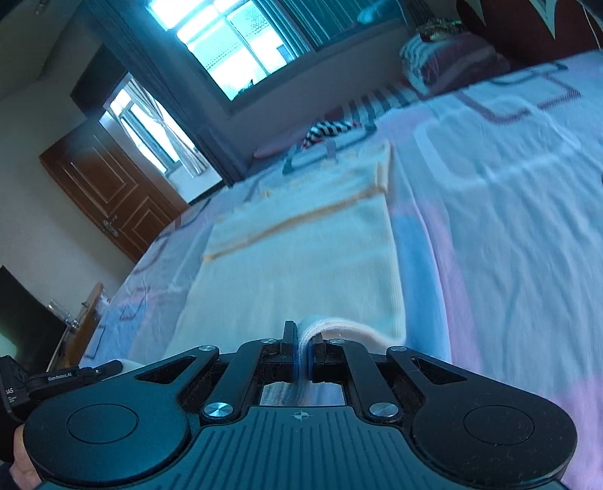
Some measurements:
how about the surface at <252, 90>, is it farther than 1 m from the camera
Yes or no? -> yes
Which is closer to where the photo was taken from, the surface at <197, 232> or the surface at <205, 117>? -> surface at <197, 232>
Distance of the surface at <252, 90> relative to the surface at <437, 38> (metres)? -> 1.42
quick check: the surface at <437, 38> or the surface at <243, 35> closer to cam? -> surface at <437, 38>
How much extra distance from the camera does the surface at <234, 102> have compared with the surface at <206, 287> (metres)? -> 1.50
I need the actual distance from the surface at <197, 232> to the surface at <234, 102>, not the on-screen one. Measure in metres. -> 1.75
How far do you reckon the surface at <205, 117> is from the surface at <206, 287> (metres)? -> 2.05
